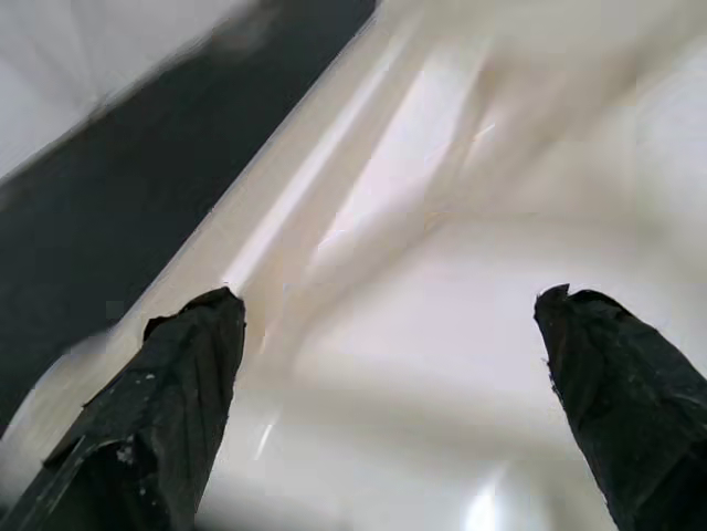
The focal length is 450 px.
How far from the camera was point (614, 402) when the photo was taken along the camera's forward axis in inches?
2.84

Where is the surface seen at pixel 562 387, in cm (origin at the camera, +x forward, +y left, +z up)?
(9.2, -4.3, -2.7)

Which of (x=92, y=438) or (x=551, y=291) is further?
(x=551, y=291)

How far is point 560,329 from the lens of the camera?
0.09 meters

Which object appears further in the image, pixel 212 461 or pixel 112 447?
pixel 212 461

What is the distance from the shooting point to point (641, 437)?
0.07 metres

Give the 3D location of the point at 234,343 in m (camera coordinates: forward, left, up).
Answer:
(0.094, 0.026, -0.018)

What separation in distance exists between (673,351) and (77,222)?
373 millimetres

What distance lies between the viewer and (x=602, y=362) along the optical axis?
0.247 feet

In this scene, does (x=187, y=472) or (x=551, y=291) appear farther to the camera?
(x=551, y=291)

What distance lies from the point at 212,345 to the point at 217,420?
15mm

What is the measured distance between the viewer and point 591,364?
0.258ft

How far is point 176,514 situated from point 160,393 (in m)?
0.02

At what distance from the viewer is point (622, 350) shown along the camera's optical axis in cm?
7.3

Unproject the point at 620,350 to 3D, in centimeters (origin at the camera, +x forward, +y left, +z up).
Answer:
(7.3, -4.4, -1.5)

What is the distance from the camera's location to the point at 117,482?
5.9 cm

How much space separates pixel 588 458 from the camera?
0.09 meters

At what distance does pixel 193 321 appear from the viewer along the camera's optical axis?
84mm

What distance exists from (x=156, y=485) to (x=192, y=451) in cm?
1.1
